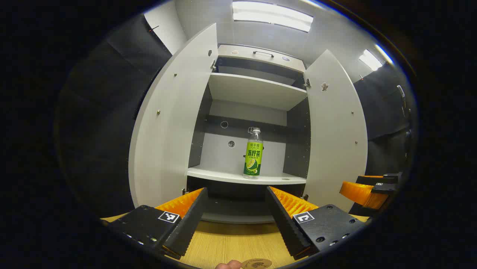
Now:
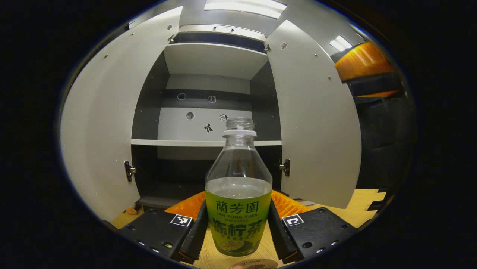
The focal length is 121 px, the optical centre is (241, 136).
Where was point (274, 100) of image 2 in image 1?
[308, 141]
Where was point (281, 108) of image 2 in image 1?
[312, 151]
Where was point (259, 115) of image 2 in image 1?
[291, 147]
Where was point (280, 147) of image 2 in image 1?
[304, 185]
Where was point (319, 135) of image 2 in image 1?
[333, 183]
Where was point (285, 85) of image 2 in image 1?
[319, 132]
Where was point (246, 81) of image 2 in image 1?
[283, 112]
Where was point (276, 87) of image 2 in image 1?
[311, 129]
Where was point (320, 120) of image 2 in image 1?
[337, 172]
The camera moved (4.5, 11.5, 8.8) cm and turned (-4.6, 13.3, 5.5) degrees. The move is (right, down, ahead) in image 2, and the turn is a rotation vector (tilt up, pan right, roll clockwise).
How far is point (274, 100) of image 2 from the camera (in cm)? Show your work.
Match in image 1: (308, 141)
Lens distortion: too large to triangulate
Depth by eye ~ 41.3 cm
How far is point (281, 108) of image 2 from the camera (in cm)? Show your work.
Match in image 1: (312, 151)
Lens distortion: too large to triangulate
Depth by eye ~ 37.7 cm
